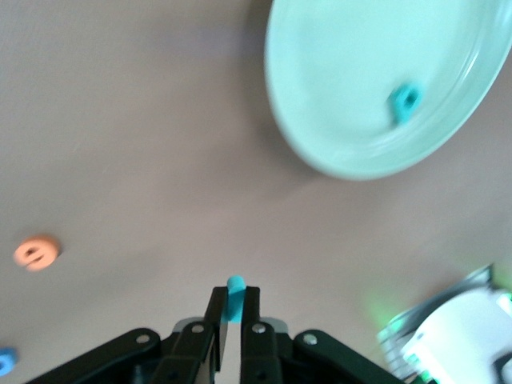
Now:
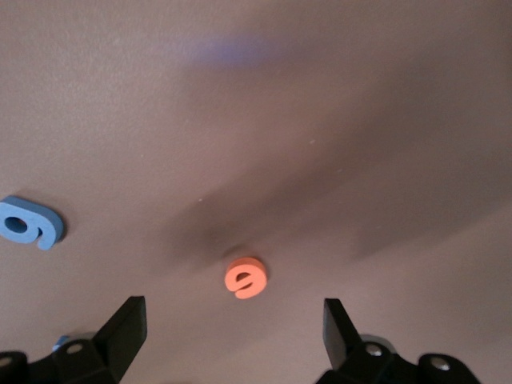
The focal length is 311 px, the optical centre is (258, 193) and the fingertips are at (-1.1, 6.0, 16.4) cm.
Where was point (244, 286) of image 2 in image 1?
[36, 259]
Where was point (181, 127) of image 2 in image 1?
out of view
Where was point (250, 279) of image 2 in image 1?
[40, 253]
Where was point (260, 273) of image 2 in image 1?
[48, 247]
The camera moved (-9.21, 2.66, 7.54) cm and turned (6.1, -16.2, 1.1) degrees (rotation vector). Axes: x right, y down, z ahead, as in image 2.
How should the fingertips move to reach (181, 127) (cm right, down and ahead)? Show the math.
Same point in image 1: out of view, so can't triangulate
Depth by eye ≈ 16.2 cm
Right of the camera = (x − centre x) × depth ÷ focal length = (181 − 258) × 16.2 ÷ 311 = -4.0 cm
Down from the camera = (y − centre y) × depth ÷ focal length = (127 − 193) × 16.2 ÷ 311 = -3.4 cm
From the fingertips = (right, down, depth) − fingertips = (-4.0, -3.4, 16.2) − (-1.1, 6.0, 16.4) = (-2.9, -9.4, -0.2) cm
Between the fingers? no
